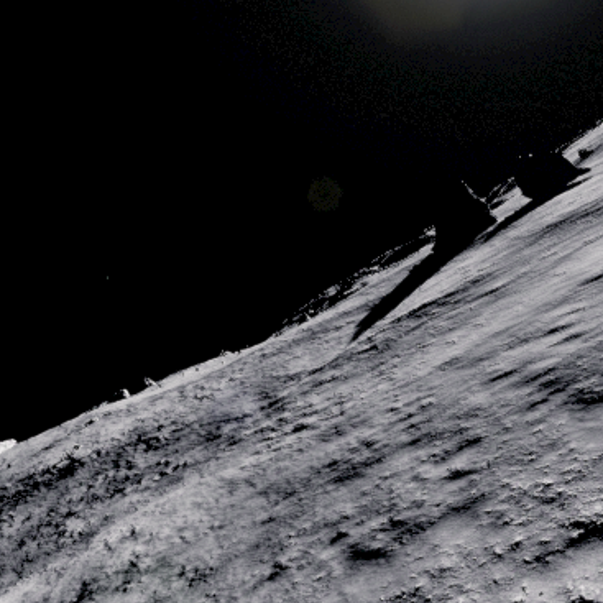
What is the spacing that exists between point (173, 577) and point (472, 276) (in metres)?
22.9

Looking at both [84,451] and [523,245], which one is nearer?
[523,245]

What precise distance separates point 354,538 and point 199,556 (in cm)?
625

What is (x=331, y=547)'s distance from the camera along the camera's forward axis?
359 inches

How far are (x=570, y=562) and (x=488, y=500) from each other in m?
2.07

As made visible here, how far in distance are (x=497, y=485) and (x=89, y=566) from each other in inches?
659

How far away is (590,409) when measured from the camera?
26.0 ft

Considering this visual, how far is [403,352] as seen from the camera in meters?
22.2

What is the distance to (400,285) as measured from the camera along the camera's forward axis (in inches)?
2011

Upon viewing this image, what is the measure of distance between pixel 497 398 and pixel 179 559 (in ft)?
30.6

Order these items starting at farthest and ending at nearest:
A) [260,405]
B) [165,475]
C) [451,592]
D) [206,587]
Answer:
[260,405], [165,475], [206,587], [451,592]

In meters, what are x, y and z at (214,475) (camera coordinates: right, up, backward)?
(-3.51, -6.98, -21.13)

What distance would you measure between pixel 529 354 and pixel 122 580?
12759 millimetres

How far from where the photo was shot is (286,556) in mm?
10029

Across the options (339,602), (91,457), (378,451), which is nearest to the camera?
(339,602)

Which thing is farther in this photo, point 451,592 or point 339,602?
point 339,602

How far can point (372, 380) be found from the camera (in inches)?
825

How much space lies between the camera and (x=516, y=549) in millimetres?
5975

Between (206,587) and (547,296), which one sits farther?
(547,296)

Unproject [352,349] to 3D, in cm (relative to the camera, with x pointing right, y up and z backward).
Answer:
(299, -287, -3163)

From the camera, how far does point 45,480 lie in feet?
146

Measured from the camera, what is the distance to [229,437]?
27.3 meters

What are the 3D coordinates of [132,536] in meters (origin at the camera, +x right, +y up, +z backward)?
(-6.24, -8.64, -19.37)
